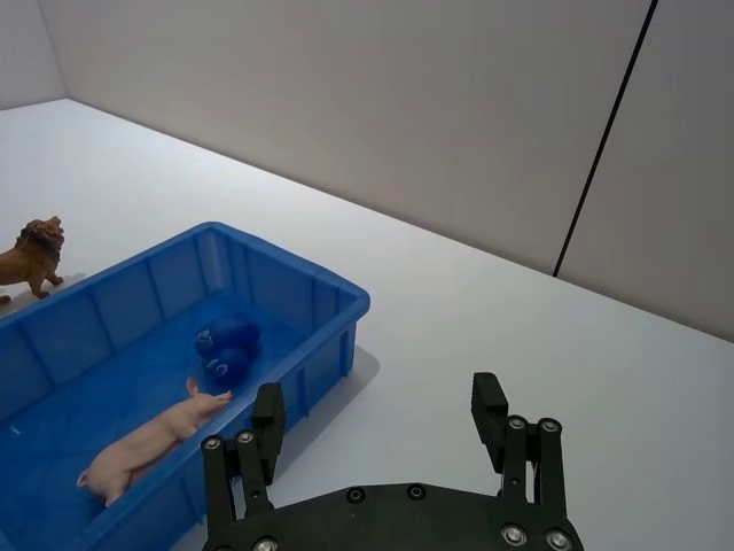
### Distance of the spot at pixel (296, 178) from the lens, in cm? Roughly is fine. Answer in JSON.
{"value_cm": 65}

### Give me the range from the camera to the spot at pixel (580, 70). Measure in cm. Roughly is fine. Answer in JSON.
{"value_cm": 39}

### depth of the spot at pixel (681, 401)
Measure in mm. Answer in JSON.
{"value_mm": 351}

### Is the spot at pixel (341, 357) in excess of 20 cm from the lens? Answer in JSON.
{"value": true}

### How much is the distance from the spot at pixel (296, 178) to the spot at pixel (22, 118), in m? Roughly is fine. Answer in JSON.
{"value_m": 0.53}

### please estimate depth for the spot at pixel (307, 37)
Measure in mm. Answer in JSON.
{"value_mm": 535}

